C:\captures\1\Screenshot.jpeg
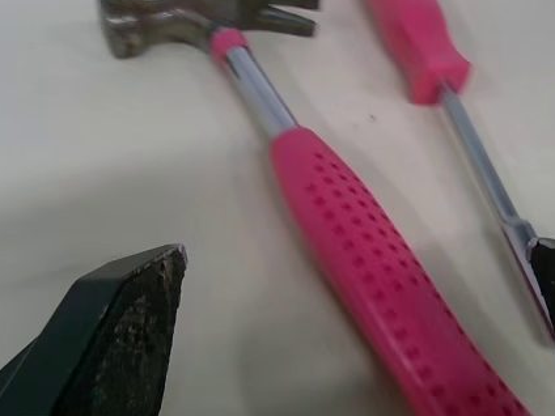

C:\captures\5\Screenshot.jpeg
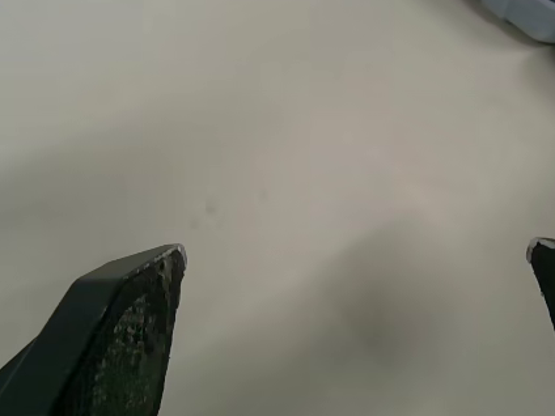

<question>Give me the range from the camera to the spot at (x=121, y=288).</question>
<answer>about 7.2 cm</answer>
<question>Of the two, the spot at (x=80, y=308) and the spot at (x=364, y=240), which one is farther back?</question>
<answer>the spot at (x=364, y=240)</answer>
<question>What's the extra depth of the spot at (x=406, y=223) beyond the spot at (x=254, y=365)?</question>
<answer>about 2.9 cm</answer>
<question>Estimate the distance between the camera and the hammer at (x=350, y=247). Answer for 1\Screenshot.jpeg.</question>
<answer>about 11.6 cm</answer>
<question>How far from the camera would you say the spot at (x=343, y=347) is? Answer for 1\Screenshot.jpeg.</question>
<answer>about 11.7 cm</answer>
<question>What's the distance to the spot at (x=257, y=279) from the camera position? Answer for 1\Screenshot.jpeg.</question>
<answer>about 12.6 cm</answer>
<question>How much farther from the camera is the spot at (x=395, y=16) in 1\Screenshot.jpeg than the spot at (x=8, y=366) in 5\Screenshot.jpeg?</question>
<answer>11.1 cm</answer>
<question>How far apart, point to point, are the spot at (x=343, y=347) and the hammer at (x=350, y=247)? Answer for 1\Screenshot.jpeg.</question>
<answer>about 2.3 cm</answer>
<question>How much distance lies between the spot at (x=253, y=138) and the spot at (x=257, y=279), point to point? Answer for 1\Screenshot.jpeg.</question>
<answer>about 4.9 cm</answer>
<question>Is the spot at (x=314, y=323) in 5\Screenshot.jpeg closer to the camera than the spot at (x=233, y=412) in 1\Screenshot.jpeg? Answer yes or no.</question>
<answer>no</answer>
